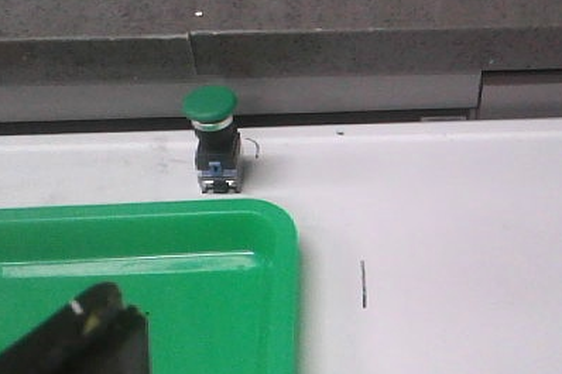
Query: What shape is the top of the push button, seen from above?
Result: Round, like a disc
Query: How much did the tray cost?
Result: I can't tell what the tray cost from this photo.
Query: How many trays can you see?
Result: I can see one tray.
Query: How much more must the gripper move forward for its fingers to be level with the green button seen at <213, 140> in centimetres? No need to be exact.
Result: 36 centimetres.
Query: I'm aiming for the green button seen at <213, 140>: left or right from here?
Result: Left.
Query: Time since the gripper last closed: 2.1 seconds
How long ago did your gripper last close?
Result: 2.1 seconds ago
